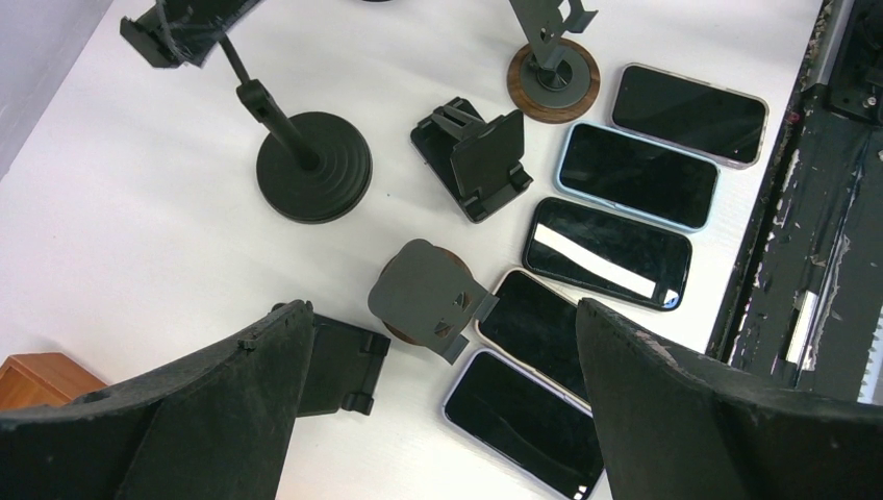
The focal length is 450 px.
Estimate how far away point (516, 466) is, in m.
0.39
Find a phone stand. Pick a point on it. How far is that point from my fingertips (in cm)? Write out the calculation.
Where the fingertips would meet: at (442, 307), depth: about 14.9 cm
Phone stand: at (470, 150), depth: about 34.9 cm
Forward = object depth - fingertip depth = 34.9 - 14.9 = 20.0 cm
Right of the fingertips: about 1.9 cm
Down from the fingertips: about -9.7 cm
Straight-line distance = sqrt(forward^2 + right^2 + down^2) = sqrt(20.0^2 + 1.9^2 + (-9.7)^2) = 22.3 cm
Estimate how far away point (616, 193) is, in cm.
43.0
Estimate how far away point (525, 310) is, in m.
0.41
